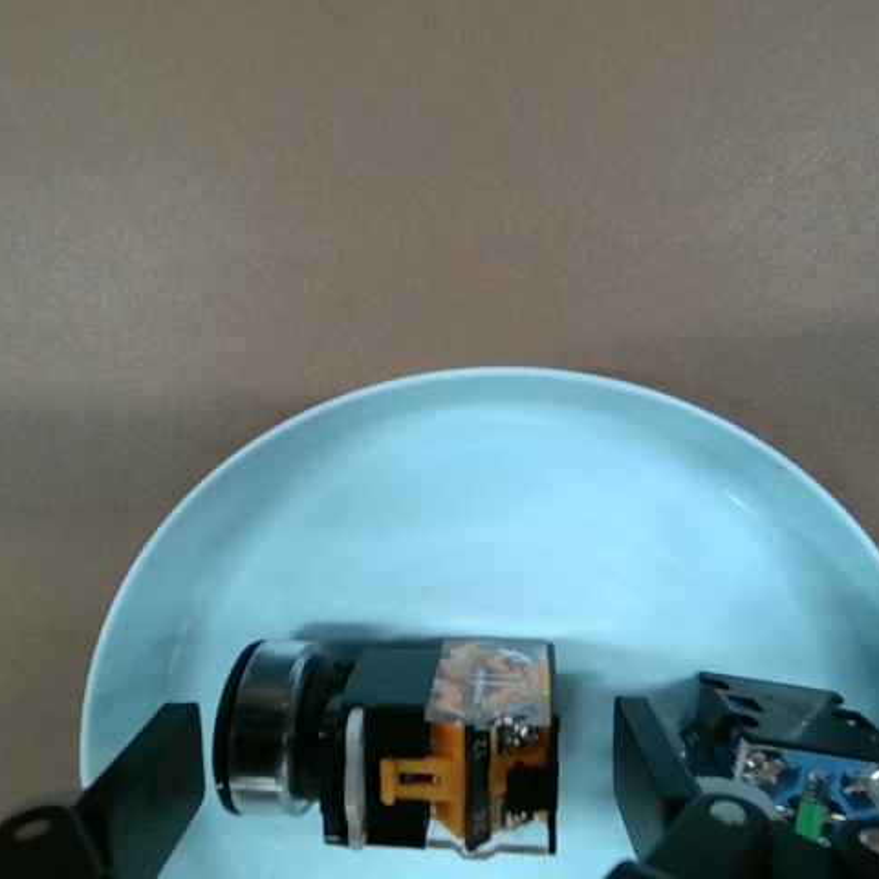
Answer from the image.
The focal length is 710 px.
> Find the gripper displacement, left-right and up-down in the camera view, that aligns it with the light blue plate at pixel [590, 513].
About 3.9 centimeters right and 4.9 centimeters up.
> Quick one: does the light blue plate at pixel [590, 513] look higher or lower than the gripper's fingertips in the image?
The light blue plate at pixel [590, 513] is higher in the image.
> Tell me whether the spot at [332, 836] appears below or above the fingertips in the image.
In the image, the spot at [332, 836] is below the fingertips.
